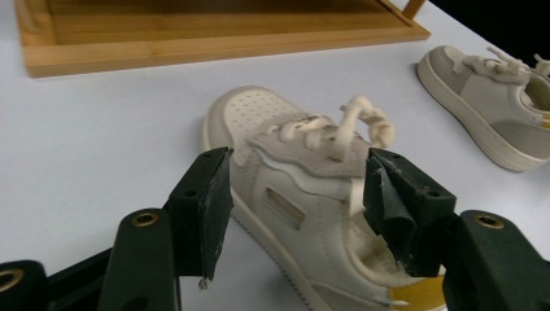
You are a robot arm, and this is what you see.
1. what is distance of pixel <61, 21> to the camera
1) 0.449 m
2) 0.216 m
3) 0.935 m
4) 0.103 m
2) 0.216 m
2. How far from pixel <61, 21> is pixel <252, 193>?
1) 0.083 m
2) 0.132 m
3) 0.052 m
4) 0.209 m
4) 0.209 m
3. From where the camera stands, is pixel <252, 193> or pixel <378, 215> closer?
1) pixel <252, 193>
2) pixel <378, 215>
2) pixel <378, 215>
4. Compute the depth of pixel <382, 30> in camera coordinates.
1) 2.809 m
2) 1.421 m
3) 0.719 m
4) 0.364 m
4) 0.364 m
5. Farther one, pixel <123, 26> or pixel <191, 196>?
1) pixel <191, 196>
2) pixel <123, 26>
2) pixel <123, 26>
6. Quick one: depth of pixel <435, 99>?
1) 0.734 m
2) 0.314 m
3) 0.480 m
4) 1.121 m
2) 0.314 m
